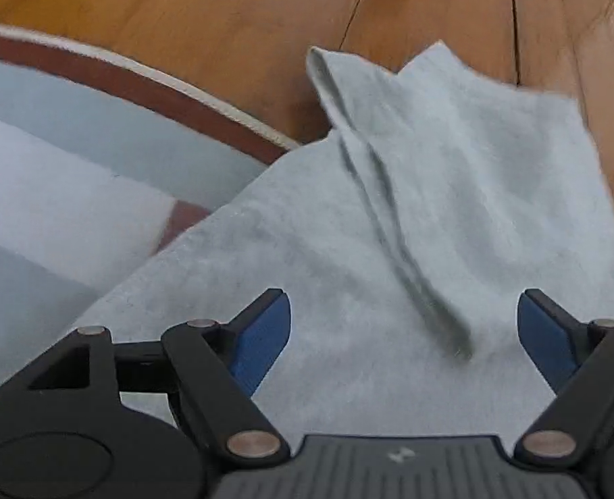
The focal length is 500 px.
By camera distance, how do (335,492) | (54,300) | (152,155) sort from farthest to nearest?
(152,155) > (54,300) > (335,492)

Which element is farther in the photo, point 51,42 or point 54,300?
point 51,42

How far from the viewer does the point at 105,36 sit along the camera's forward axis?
0.233 m

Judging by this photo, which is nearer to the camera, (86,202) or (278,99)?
(86,202)

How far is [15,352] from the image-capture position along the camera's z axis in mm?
162

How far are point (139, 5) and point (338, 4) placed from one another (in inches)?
5.01

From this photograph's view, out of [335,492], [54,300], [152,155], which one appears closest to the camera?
[335,492]

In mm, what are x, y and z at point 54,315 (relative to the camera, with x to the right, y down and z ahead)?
(-96, 27, 173)

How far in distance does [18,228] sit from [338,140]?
14.7 cm

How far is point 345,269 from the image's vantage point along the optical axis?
0.201 meters

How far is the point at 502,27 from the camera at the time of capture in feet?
1.127

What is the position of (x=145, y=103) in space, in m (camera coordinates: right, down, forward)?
(-0.078, -0.065, 0.221)

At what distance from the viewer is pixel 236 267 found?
190 mm

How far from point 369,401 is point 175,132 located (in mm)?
141

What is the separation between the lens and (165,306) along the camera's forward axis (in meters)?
0.175

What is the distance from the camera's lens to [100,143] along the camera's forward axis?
0.677 ft

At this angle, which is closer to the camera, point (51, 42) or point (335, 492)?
point (335, 492)

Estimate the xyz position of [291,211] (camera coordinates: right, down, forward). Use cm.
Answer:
(-0.6, -1.6, 20.5)

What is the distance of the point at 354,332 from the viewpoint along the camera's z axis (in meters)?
0.192

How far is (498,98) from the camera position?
0.275 m

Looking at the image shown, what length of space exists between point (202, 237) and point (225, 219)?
0.012 m

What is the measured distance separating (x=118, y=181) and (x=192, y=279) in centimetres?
5.7

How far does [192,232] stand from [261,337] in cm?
8.3
